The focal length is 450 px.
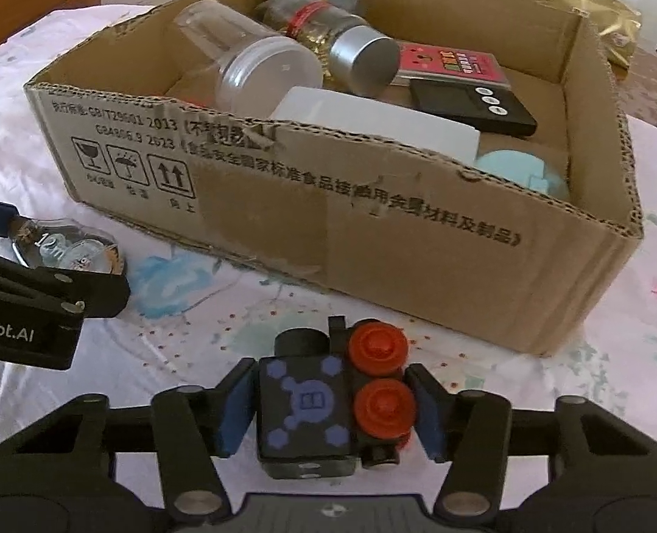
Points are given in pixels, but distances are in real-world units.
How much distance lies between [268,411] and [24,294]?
0.249 feet

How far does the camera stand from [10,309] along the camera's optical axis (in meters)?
0.097

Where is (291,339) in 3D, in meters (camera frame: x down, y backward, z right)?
(0.023, -0.140, -0.012)

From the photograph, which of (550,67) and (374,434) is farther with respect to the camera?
(550,67)

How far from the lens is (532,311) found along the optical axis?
5.67 inches

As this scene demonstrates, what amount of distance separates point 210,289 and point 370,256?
0.073m

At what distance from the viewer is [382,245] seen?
0.150 metres

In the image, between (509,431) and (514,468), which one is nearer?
(509,431)

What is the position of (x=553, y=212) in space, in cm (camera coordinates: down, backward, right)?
(-1.5, -11.2, 6.1)

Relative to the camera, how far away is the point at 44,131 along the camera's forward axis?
179 mm

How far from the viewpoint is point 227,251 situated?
0.190 meters

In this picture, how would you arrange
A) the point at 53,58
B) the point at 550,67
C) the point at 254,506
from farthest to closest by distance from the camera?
1. the point at 53,58
2. the point at 550,67
3. the point at 254,506

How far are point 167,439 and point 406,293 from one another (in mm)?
109

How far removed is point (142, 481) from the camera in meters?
0.136

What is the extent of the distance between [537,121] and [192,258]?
0.215m

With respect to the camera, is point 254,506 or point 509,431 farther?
point 509,431

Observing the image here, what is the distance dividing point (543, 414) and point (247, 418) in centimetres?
7.6

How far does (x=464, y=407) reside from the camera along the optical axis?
95 millimetres

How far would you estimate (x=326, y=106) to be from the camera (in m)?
0.177

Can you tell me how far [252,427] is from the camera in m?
0.150

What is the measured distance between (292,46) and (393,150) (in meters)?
0.107

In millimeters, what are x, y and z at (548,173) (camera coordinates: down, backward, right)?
(-41, -181, 97)

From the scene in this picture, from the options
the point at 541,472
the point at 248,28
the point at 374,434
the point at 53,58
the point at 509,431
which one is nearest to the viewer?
the point at 509,431
